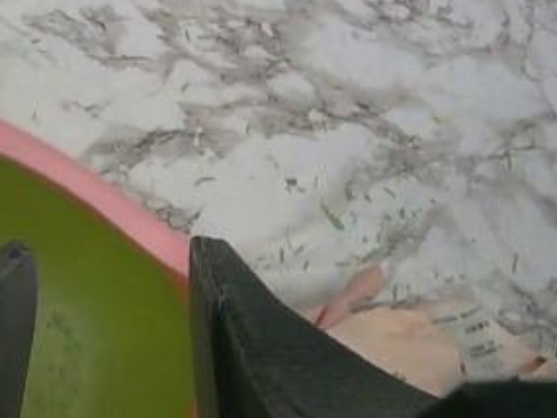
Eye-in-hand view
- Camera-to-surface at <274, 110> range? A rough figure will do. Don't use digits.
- fifty-six centimetres
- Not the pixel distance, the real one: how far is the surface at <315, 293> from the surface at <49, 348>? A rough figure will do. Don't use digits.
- twenty centimetres
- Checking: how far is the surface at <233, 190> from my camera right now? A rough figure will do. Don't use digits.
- fifty-two centimetres
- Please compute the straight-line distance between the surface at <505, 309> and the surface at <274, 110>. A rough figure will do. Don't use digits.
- twenty-six centimetres
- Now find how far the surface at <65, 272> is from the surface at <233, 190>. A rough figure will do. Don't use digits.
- sixteen centimetres
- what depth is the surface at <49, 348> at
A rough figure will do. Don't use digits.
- forty-one centimetres
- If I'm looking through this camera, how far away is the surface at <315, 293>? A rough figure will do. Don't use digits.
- fifty-four centimetres
